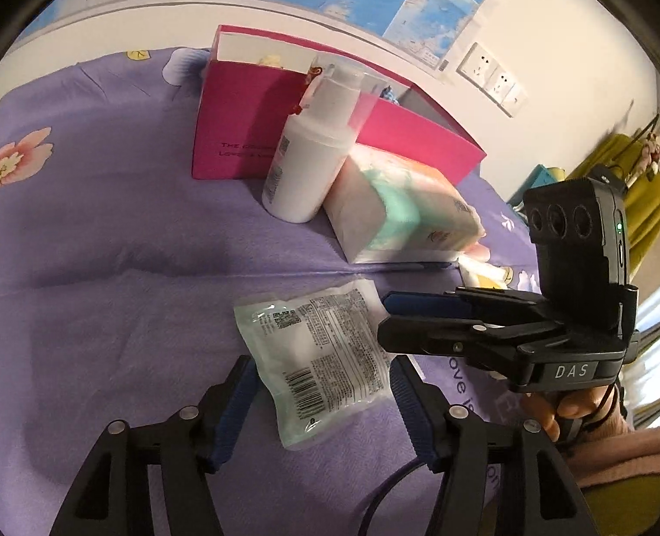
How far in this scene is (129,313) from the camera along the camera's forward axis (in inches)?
4.05

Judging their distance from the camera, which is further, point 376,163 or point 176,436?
point 376,163

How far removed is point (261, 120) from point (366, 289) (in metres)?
0.132

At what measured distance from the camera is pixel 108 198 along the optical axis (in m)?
0.131

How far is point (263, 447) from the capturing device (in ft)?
0.313

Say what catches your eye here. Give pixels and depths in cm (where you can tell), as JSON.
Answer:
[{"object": "purple bedspread", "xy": [107, 290], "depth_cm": 10.2}, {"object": "soft tissue pack", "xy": [392, 212], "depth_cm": 14.6}, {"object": "pink box", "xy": [237, 130], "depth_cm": 15.4}, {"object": "white pump bottle", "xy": [311, 160], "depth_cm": 14.8}, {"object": "flat clear packet", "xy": [319, 355]}]

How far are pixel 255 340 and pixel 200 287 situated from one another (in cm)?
4.1

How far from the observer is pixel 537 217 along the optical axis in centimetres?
12.9

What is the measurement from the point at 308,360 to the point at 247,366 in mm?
33

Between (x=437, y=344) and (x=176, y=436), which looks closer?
(x=176, y=436)

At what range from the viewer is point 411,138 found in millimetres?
204

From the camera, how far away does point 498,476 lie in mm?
123

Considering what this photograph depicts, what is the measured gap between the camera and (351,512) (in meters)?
0.088

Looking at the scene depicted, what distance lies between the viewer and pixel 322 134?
0.444ft

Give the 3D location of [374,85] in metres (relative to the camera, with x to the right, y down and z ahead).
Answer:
(0.026, -0.105, 0.125)

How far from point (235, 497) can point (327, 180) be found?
18.1 cm

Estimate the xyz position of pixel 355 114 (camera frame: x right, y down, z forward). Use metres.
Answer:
(0.015, -0.090, 0.136)

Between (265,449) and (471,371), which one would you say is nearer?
(265,449)
